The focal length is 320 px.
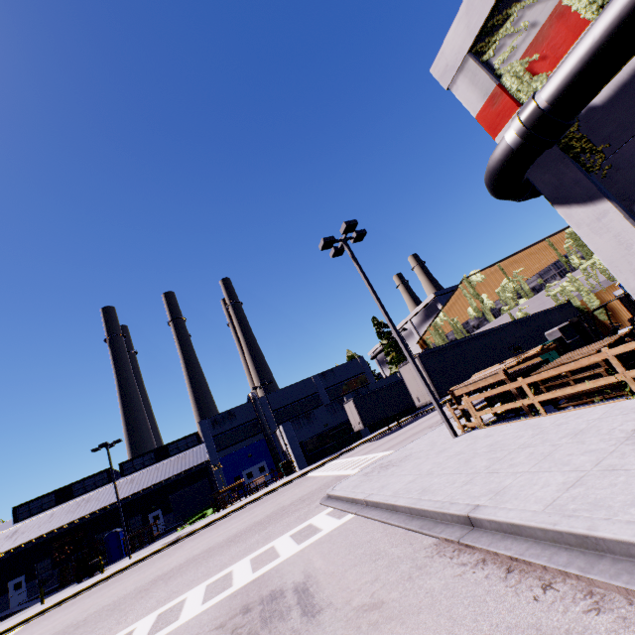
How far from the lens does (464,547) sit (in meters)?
5.08

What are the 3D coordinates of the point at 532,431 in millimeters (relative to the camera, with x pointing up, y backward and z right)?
(-2988, -8352, 5650)

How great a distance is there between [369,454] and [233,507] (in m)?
14.7

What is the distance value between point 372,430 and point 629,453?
33395 millimetres

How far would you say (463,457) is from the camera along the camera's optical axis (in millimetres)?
8953

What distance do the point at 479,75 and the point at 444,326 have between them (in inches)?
1233

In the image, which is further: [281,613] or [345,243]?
[345,243]

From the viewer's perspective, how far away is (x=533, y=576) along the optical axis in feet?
12.4

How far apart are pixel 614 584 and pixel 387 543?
4.32 m

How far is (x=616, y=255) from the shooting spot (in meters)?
7.57

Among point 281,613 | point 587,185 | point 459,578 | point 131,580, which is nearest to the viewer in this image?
point 459,578

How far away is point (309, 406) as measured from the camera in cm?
4409

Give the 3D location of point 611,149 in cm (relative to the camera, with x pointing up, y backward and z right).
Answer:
(385, -727, 674)

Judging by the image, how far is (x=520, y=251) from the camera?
27.0 m

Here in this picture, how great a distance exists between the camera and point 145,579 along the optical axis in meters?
15.7

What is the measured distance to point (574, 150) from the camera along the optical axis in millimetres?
7711

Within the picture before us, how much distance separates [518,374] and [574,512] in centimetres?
784

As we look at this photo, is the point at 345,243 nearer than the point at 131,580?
Yes

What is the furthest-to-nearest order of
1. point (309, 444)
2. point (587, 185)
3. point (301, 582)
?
point (309, 444) > point (587, 185) > point (301, 582)

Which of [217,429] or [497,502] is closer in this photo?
[497,502]

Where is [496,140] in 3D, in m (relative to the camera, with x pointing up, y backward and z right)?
(5.16, -9.24, 5.21)

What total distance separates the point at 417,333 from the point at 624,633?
2581 inches

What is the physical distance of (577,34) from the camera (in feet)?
23.7
